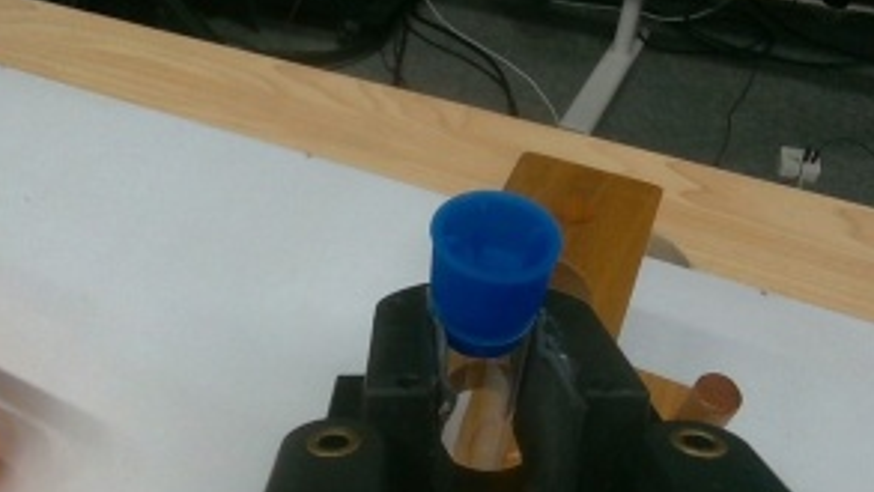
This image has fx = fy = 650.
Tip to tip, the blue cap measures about 2 cm.
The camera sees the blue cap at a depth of 7 cm.
